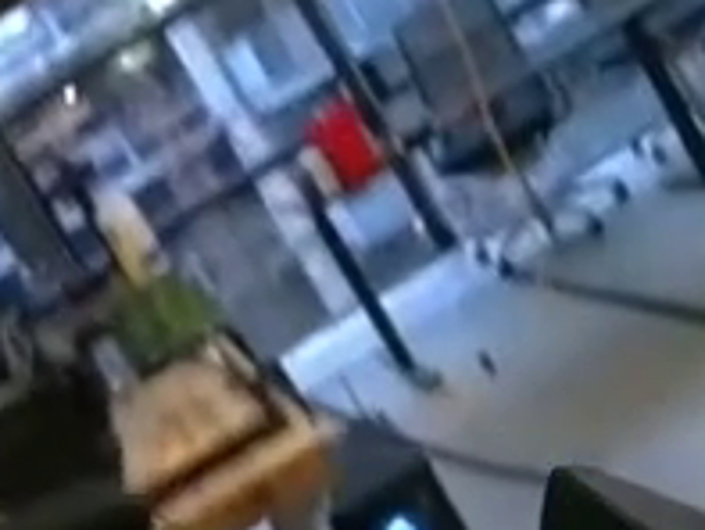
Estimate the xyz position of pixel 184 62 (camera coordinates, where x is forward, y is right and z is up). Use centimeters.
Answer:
(465.9, -67.6, 80.1)

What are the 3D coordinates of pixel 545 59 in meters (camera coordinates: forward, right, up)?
(4.810, 0.699, 0.781)

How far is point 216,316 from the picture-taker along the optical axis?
221.9cm

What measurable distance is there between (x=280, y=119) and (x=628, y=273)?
1408mm

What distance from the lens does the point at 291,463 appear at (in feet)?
5.303

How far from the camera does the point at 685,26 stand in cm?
490.0

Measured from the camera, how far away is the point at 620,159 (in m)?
4.900

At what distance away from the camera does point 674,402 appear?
332.1 centimetres

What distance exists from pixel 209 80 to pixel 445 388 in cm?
152.1

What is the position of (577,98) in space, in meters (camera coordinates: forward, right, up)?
(4.888, 0.831, 0.637)

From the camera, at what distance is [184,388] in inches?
84.69

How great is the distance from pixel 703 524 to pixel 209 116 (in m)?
4.664

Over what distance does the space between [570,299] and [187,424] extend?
2733 mm

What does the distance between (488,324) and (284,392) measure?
285.3 centimetres

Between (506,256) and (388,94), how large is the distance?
788 mm

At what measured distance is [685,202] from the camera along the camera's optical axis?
15.593 feet

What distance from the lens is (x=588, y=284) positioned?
445.3cm

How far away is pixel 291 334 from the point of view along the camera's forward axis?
15.536 feet
